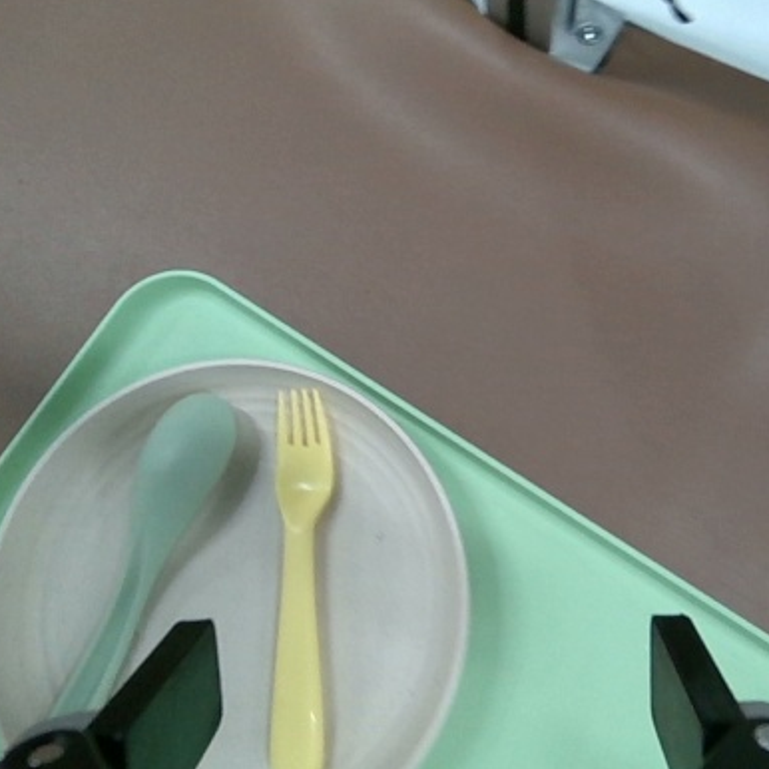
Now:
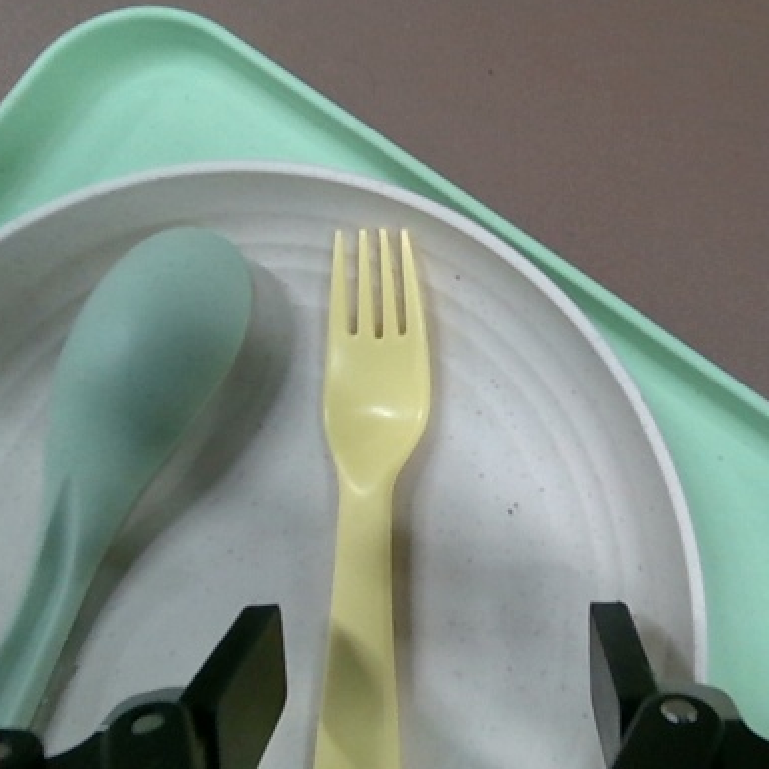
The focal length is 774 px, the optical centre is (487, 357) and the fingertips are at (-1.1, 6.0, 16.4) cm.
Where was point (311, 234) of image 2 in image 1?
[267, 392]
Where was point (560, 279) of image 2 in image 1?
[401, 411]
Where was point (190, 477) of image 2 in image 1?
[206, 526]
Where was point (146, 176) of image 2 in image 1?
[177, 369]
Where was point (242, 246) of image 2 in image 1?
[231, 400]
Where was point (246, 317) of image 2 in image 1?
[234, 439]
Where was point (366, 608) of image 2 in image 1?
[299, 591]
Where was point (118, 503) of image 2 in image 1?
[168, 541]
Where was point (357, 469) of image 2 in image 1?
[294, 517]
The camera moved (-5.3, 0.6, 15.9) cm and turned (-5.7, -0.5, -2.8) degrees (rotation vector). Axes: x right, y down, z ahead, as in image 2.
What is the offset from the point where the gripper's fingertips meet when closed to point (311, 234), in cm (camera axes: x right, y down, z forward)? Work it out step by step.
Match in image 1: (267, 392)
Lens distortion: small
Without the rotation = (267, 392) rotated by (5.7, 0.5, 2.8) degrees = (274, 304)
Disparity in y = 304 − 234 = 70 px
Pixels from centre = 304 − 357 = -53 px
Depth = (focal length × move down − pixels from centre × move ahead) / disparity = (774 × 0.6 − (-53) × 15.9) / 70 = (464.4 − (-842.7)) / 70 = 1307.1 / 70 = 18.7 cm
Right of the camera = (x − centre x) × depth / focal length = (311 − 487) × 18.7 / 774 = -4.3 cm
Down from the camera = (y − centre y) × depth / focal length = (234 − 357) × 18.7 / 774 = -3.0 cm
From the fingertips = (right, down, depth) − fingertips = (-4.3, -3.0, 18.7) − (-1.1, 6.0, 16.4) = (-3.2, -9.0, 2.3) cm
Between the fingers? no
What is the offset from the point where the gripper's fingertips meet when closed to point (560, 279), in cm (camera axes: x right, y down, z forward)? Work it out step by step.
Match in image 1: (401, 411)
Lens distortion: small
Without the rotation = (401, 411) rotated by (5.7, 0.5, 2.8) degrees = (407, 330)
Disparity in x = 407 − 560 = -153 px
Pixels from centre = 407 − 487 = -80 px
Depth = (focal length × move right − pixels from centre × move ahead) / disparity = (774 × (-5.3) − (-80) × 15.9) / (-153) = (-4102.2 − (-1272)) / (-153) = -2830.2 / (-153) = 18.5 cm
Right of the camera = (x − centre x) × depth / focal length = (560 − 487) × 18.5 / 774 = 1.7 cm
Down from the camera = (y − centre y) × depth / focal length = (279 − 357) × 18.5 / 774 = -1.9 cm
From the fingertips = (right, down, depth) − fingertips = (1.7, -1.9, 18.5) − (-1.1, 6.0, 16.4) = (2.8, -7.9, 2.1) cm
Between the fingers? no
